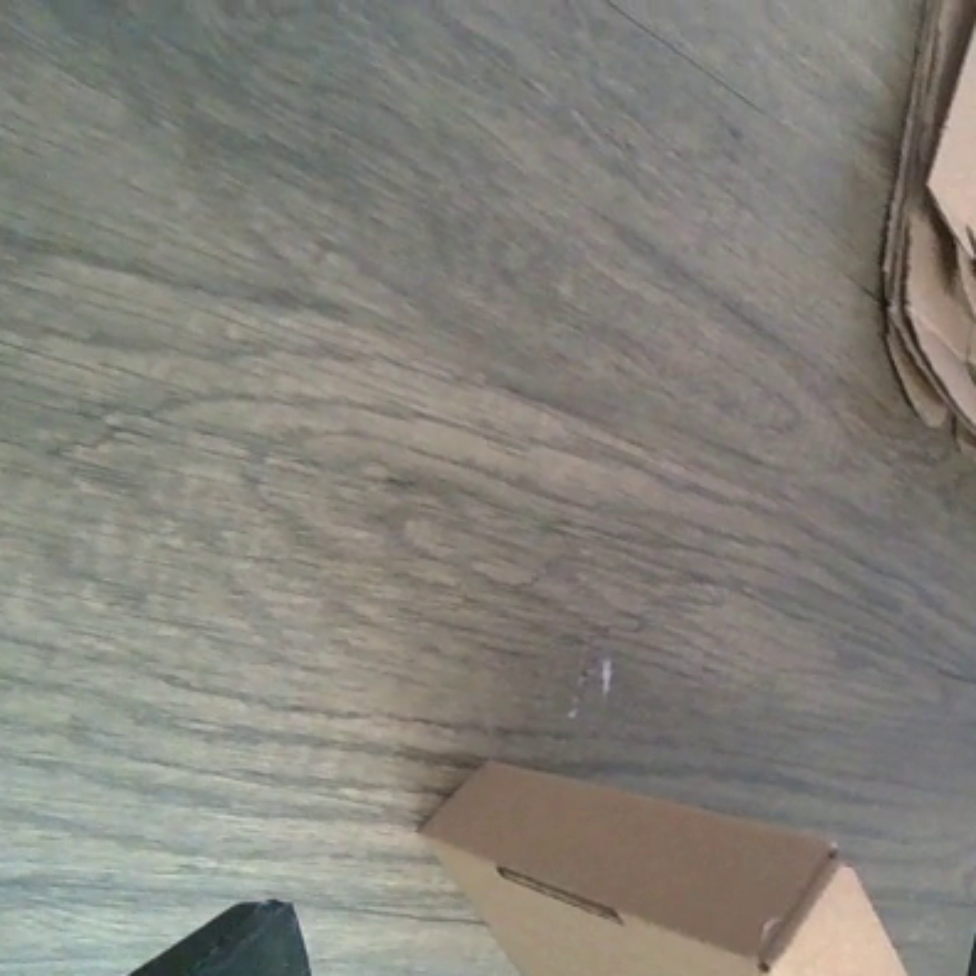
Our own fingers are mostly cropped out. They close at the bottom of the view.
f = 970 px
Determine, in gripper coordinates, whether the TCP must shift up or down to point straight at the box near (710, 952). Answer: Down.
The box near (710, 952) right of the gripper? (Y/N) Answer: Y.
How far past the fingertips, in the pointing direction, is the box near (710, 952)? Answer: 7.2 cm.
